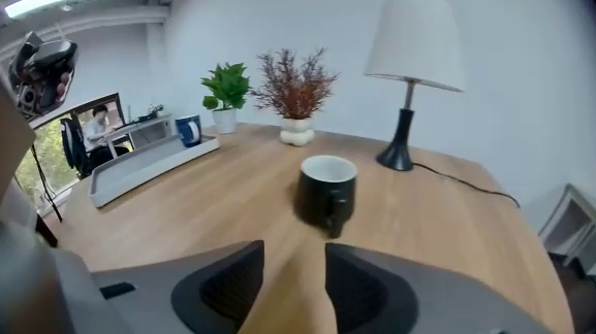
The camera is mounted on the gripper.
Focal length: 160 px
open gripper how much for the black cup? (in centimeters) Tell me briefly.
Looks like 6.8 cm.
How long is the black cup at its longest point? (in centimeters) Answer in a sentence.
I make the black cup about 9.8 cm.
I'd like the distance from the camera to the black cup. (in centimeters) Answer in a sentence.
It's about 17.0 cm away.
